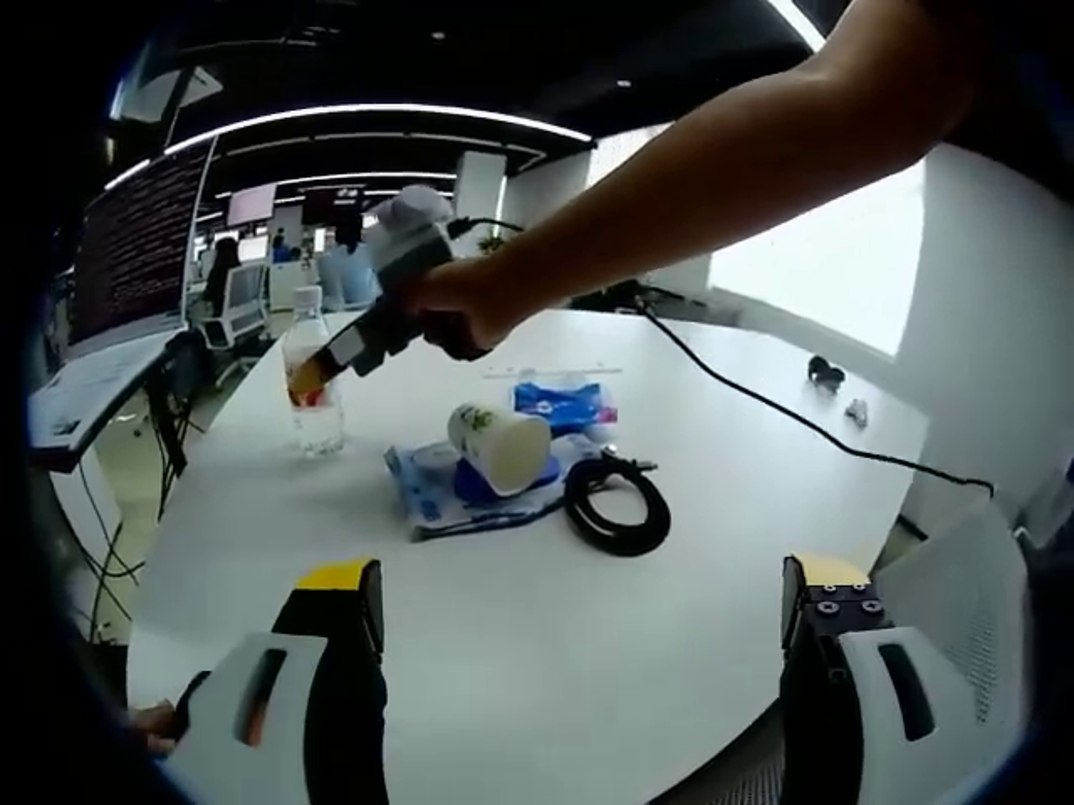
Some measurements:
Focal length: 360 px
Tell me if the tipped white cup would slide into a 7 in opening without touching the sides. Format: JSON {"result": true}
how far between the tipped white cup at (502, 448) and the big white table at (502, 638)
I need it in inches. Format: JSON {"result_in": 5.9}
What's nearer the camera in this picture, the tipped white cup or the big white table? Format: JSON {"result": "big white table"}
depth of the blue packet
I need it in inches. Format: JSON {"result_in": 11.9}
